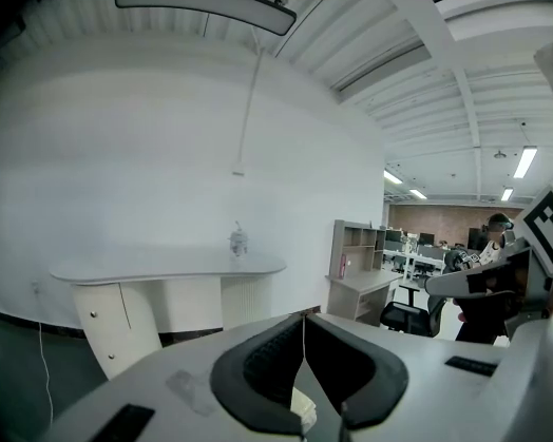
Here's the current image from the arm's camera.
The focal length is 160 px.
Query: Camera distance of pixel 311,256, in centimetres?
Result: About 147.1 centimetres from the camera.
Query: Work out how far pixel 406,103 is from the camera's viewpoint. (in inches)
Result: 52.6 inches or so.
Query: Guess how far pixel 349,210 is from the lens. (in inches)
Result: Depth: 66.0 inches.
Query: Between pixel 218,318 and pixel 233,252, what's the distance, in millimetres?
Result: ~718 millimetres
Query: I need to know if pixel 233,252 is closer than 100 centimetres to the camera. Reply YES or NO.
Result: YES
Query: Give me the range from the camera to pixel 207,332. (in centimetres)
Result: I'd say 106.7 centimetres.
